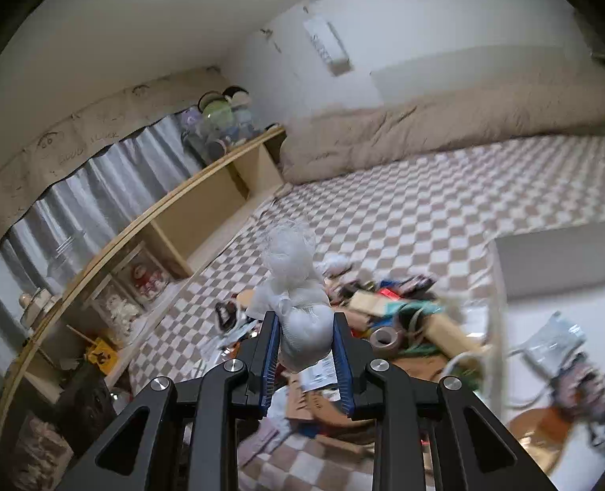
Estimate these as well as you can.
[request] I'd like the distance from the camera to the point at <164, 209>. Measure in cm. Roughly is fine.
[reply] 73 cm.
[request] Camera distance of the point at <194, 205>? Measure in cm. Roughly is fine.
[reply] 109 cm.
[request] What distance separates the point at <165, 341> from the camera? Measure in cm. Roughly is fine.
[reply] 57 cm.
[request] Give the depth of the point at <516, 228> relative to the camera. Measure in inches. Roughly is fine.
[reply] 14 in.
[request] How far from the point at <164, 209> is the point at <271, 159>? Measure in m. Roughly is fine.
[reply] 0.62 m.
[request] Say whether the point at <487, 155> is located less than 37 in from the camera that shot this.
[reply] Yep.
